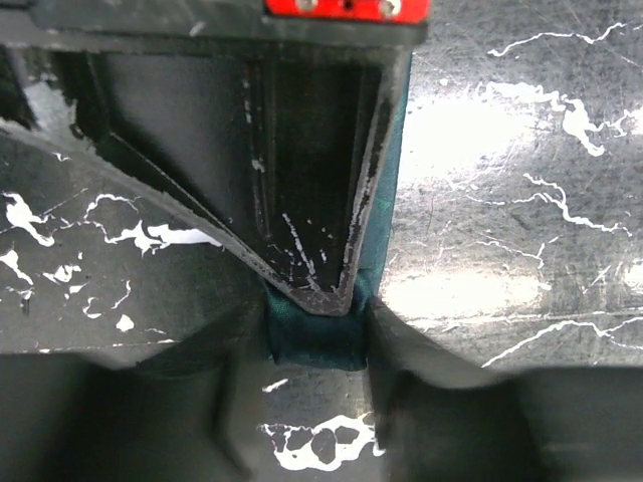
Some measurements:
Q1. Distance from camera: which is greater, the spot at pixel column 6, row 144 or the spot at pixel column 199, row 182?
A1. I'd go with the spot at pixel column 6, row 144.

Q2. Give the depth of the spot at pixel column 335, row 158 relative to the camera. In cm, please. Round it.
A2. The depth is 8 cm.

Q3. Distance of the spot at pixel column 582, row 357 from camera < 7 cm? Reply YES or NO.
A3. NO

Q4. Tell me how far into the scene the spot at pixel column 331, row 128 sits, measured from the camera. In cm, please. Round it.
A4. Maybe 7 cm.

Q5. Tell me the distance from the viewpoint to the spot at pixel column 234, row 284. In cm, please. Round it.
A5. Roughly 15 cm from the viewpoint.

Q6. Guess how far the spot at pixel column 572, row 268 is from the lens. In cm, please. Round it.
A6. It's about 15 cm away.

